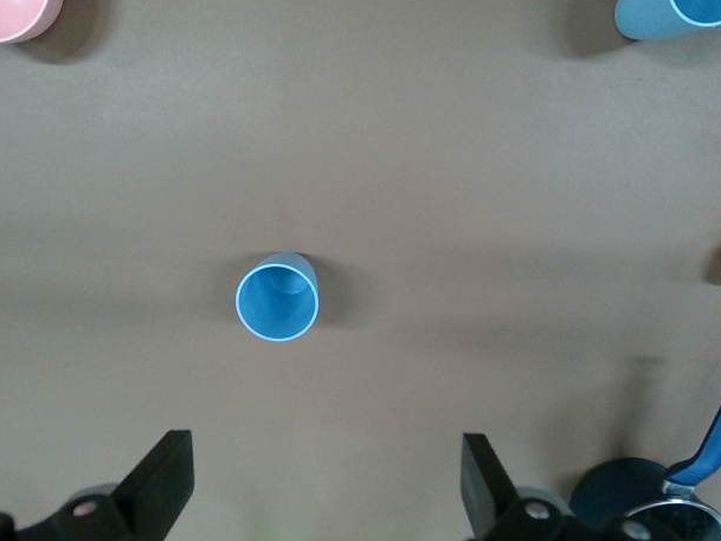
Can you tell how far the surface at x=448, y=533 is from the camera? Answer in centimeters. ~64.1cm
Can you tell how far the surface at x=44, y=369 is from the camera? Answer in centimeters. ~57.2cm
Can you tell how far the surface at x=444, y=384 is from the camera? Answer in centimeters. ~57.6cm
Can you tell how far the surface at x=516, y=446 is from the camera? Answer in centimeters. ~60.1cm
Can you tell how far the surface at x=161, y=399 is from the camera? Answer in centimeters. ~58.3cm
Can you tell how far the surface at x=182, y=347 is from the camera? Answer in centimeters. ~56.4cm
